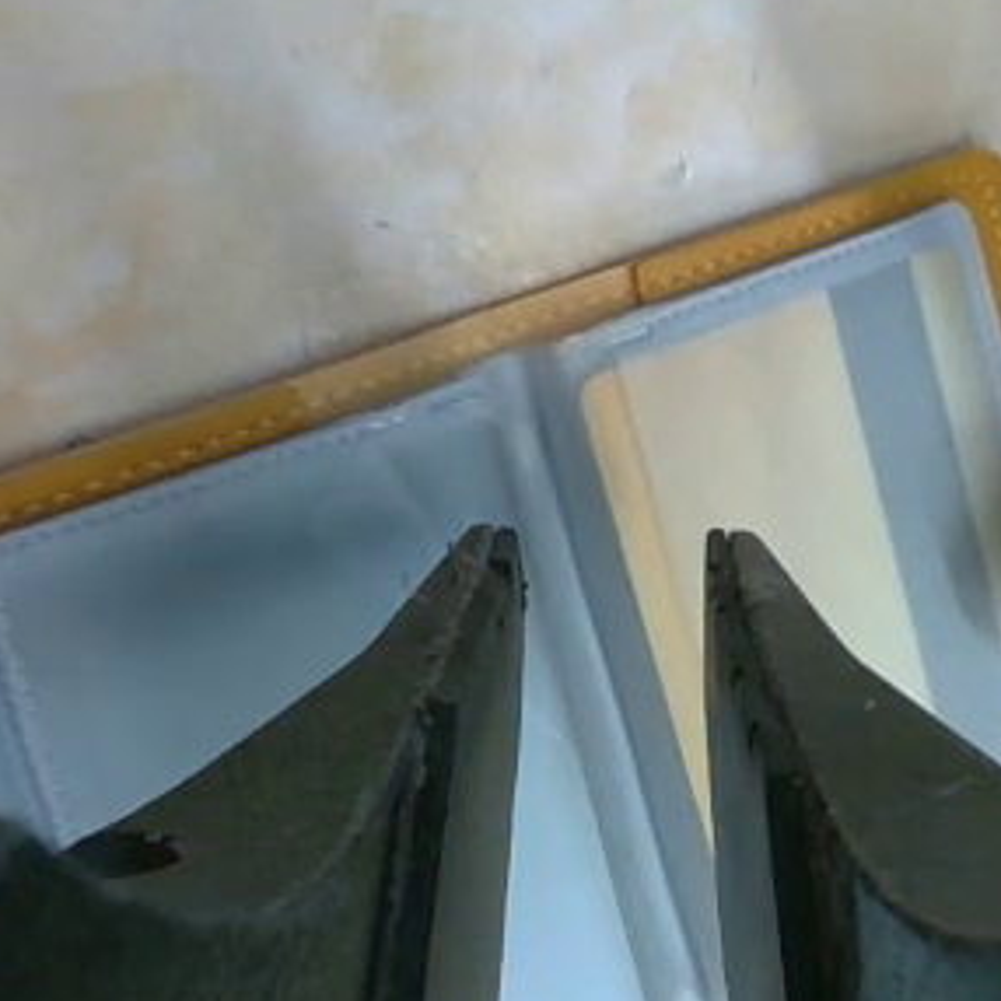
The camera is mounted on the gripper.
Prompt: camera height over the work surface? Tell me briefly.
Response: It's 162 mm up.

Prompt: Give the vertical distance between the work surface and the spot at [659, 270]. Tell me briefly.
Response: It's 0 mm up.

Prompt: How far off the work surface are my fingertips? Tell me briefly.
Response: The tips are 29 mm up.

